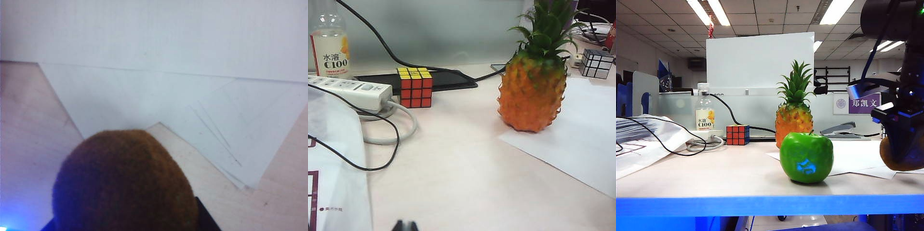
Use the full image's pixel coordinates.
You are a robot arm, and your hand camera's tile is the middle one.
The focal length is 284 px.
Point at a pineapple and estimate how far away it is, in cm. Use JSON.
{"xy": [533, 92], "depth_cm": 42.5}
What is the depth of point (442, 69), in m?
0.682
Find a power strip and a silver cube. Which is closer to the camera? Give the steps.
Power strip: pixel (346, 89), depth ≈ 46.8 cm
Silver cube: pixel (596, 63), depth ≈ 71.5 cm
Compare the depths: 46.8 < 71.5
Closer: power strip
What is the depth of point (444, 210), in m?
0.312
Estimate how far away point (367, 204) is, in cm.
30.5
